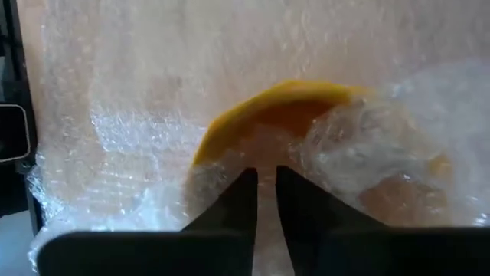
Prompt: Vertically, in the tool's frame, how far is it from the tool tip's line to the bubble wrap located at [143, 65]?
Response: The bubble wrap located at [143, 65] is 4.2 cm up.

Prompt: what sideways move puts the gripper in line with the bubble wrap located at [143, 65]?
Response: For the bubble wrap located at [143, 65]: 8.5 cm left.

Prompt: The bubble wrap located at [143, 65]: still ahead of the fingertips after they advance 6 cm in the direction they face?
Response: Yes

